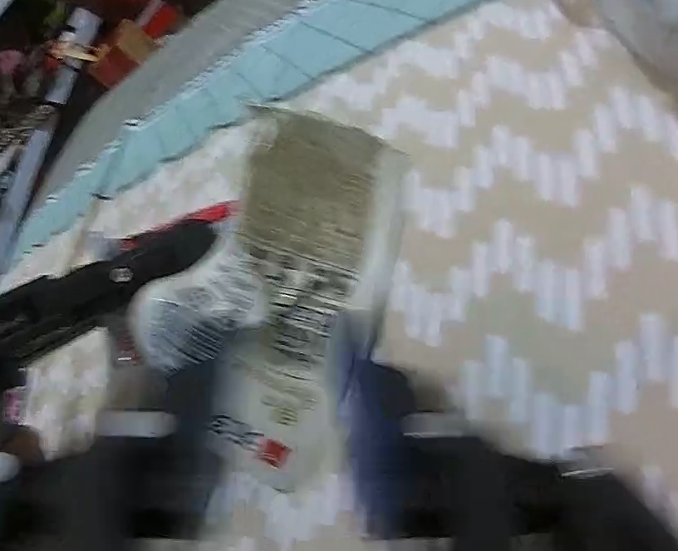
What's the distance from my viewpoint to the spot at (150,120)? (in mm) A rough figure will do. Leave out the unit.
415
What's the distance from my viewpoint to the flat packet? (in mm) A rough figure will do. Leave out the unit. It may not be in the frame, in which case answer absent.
163
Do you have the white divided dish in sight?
no
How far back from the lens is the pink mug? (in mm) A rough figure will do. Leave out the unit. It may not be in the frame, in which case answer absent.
absent
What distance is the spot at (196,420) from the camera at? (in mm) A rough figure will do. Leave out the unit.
93
